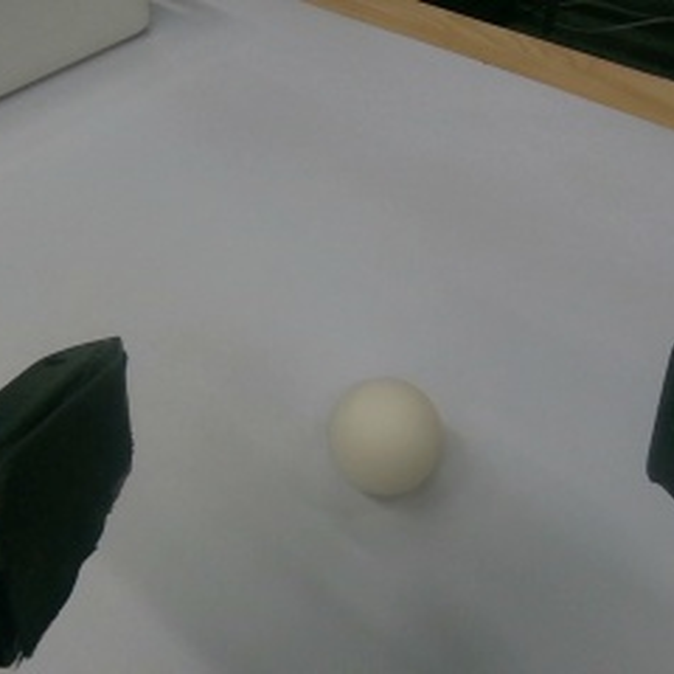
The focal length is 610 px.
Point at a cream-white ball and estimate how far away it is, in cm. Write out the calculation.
Position in the image: (383, 428)
Edges: (345, 395), (426, 477)
Size in pixels = sqrt((426 - 345)**2 + (477 - 395)**2) = 115 px
Physical size ~ 3.8 cm
Distance = focal length * physical size / size in pixels = 610 * 3.8 / 115 = 20.2 cm
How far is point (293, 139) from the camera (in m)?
0.361
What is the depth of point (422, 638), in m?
0.190
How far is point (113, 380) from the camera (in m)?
0.083
